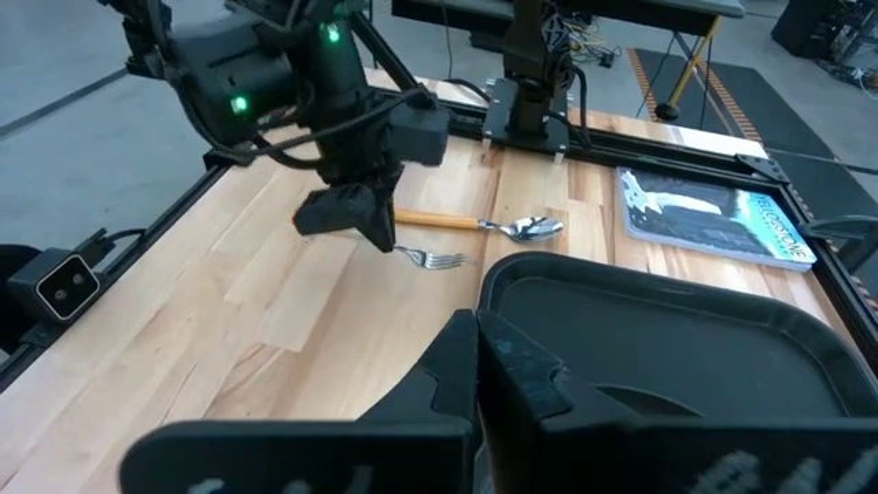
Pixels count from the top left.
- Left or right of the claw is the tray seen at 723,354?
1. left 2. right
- 2
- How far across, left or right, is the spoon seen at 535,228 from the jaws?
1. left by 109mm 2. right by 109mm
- 2
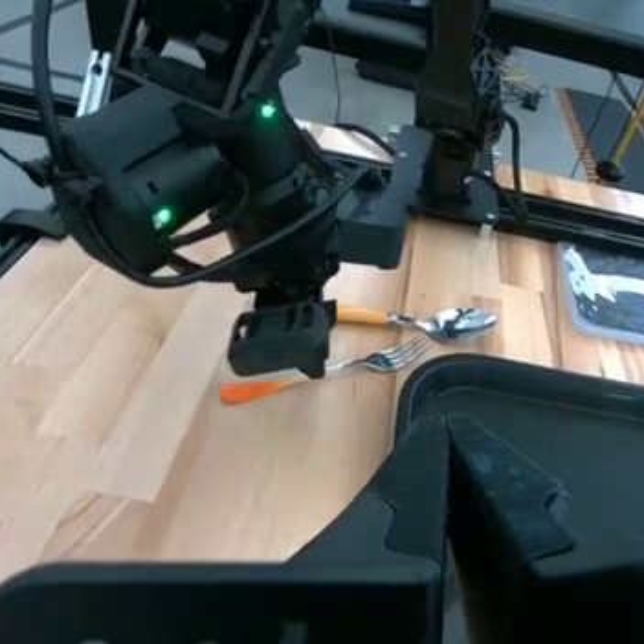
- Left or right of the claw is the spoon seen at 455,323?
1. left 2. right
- 2
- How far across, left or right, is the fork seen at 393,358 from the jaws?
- left by 10mm
